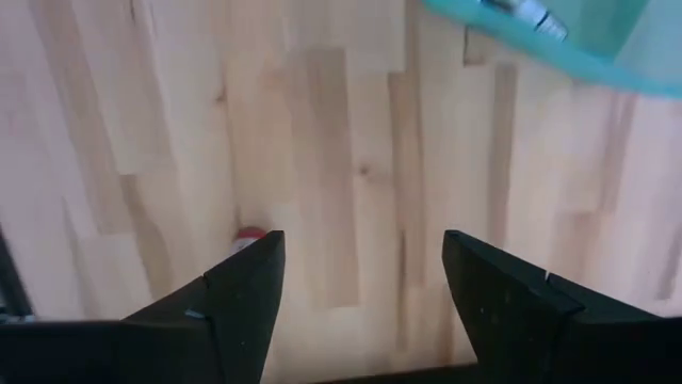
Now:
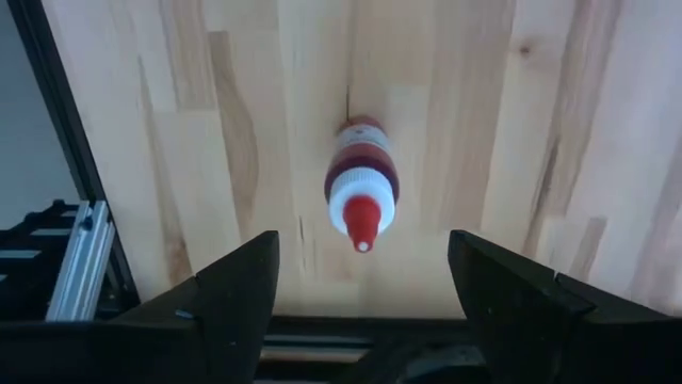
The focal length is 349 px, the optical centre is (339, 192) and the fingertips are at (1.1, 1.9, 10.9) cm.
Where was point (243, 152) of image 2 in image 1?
[157, 262]
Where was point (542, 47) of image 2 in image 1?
[376, 168]
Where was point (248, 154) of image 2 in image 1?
[162, 263]
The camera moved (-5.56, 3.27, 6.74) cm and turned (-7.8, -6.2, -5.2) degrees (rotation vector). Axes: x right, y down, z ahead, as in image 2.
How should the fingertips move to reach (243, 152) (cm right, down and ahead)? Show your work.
Match in image 1: (157, 262)
Lens distortion: small
Without the rotation = (157, 262) rotated by (7.8, 6.2, 5.2) degrees = (202, 197)
Parallax in y = 197 - 152 = 45 px
Pixels from centre = 197 - 192 = 5 px
Depth = (focal length * move down - pixels from centre * move ahead) / parallax = (349 * 3.27 - 5 * 6.74) / 45 = (1141.23 - 33.7) / 45 = 1107.53 / 45 = 24.6 cm
Right of the camera = (x - centre x) * depth / focal length = (243 - 339) * 24.6 / 349 = -6.8 cm
Down from the camera = (y - centre y) * depth / focal length = (152 - 192) * 24.6 / 349 = -2.8 cm
From the fingertips = (right, down, depth) - fingertips = (-6.8, -2.8, 24.6) - (1.1, 1.9, 10.9) = (-7.9, -4.7, 13.7) cm
Would closing now pinch that exact spot? no
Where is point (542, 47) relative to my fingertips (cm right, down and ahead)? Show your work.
Match in image 1: (376, 168)
Lens distortion: small
Without the rotation = (376, 168) rotated by (7.8, 6.2, 5.2) degrees = (420, 124)
Parallax in x = 420 - 542 = -122 px
Pixels from centre = 420 - 339 = 81 px
Depth = (focal length * move right - pixels from centre * move ahead) / parallax = (349 * (-5.56) - 81 * 6.74) / (-122) = (-1940.44 - 545.94) / (-122) = -2486.38 / (-122) = 20.4 cm
Right of the camera ≈ 12.1 cm
Down from the camera ≈ -8.6 cm
From the fingertips = (right, down, depth) - fingertips = (12.1, -8.6, 20.4) - (1.1, 1.9, 10.9) = (11.0, -10.5, 9.5) cm
Would closing now pinch that exact spot? no
